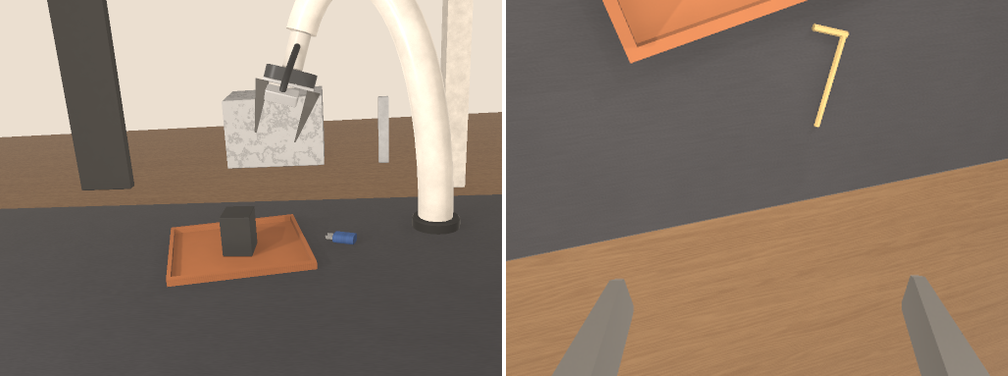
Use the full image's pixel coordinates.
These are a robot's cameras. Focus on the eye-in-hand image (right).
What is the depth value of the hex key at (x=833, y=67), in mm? 281 millimeters
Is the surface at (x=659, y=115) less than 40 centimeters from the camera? yes
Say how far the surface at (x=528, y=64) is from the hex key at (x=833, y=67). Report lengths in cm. 19.0 centimeters
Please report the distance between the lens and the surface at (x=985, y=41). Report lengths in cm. 31.0 centimeters
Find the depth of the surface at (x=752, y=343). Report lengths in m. 1.435 meters
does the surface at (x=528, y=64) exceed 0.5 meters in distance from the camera no
